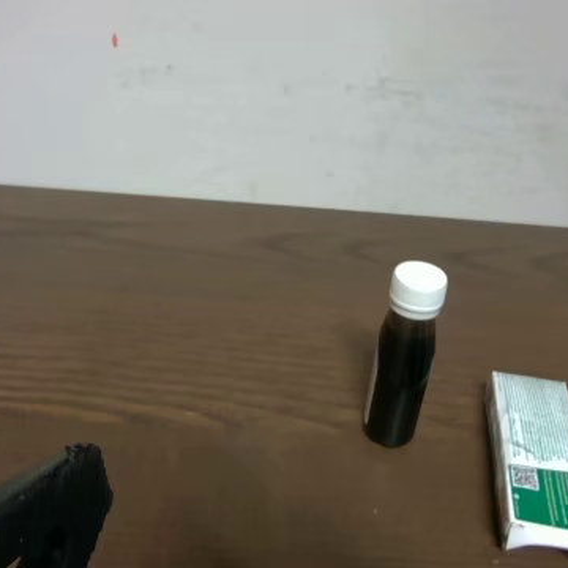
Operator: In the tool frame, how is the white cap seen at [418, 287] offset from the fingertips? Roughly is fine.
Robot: Right by 42 mm / down by 47 mm / forward by 168 mm
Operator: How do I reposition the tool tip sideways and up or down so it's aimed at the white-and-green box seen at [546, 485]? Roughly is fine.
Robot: Right by 108 mm / down by 137 mm
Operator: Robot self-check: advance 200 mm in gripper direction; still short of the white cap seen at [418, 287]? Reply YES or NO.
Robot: NO
